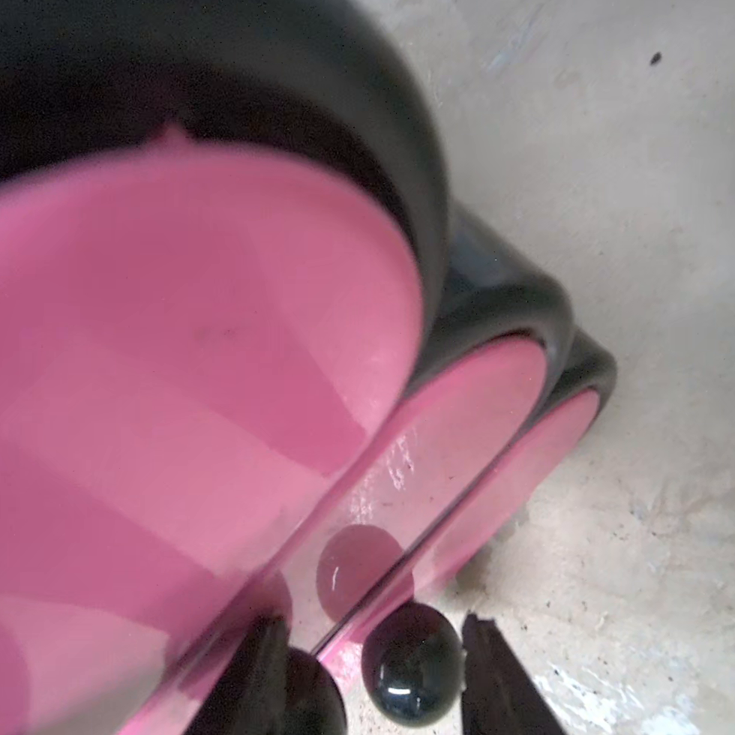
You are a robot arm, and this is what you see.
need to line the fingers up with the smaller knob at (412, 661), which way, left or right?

right

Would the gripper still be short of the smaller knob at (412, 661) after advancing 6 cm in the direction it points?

No.

